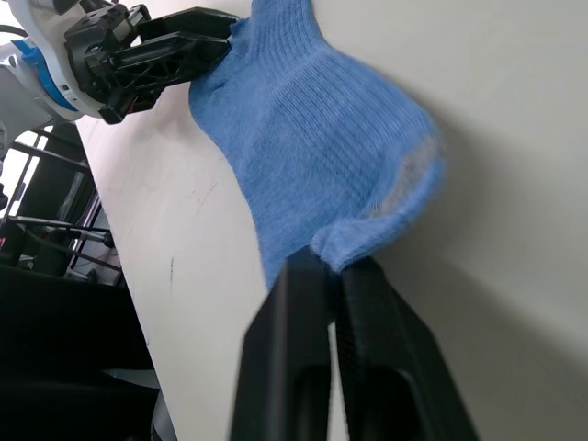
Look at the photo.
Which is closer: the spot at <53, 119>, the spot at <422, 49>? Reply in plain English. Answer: The spot at <422, 49> is closest.
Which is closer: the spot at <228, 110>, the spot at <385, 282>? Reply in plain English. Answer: The spot at <385, 282> is closest.
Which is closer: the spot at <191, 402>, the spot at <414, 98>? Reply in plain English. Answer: The spot at <414, 98> is closest.
